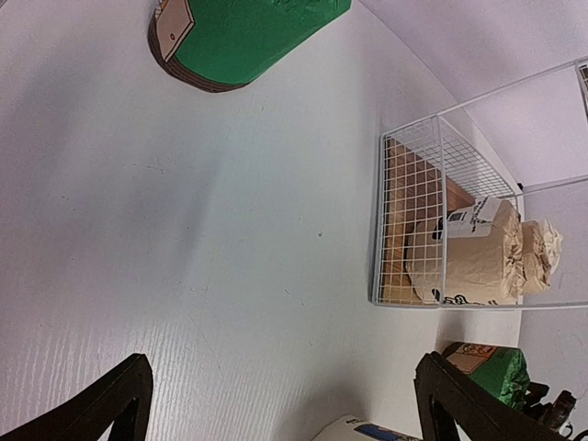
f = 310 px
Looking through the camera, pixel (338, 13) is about 6.7 in away.
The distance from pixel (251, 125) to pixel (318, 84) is 4.1 in.
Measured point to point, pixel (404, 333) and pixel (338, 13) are 13.3 in apart.
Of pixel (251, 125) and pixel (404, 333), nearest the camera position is pixel (251, 125).
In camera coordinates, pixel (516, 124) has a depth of 22.2 in.
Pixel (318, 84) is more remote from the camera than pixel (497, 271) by 2.7 in.
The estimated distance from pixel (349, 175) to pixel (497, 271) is 7.0 in.
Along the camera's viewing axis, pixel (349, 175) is 12.4 in out.
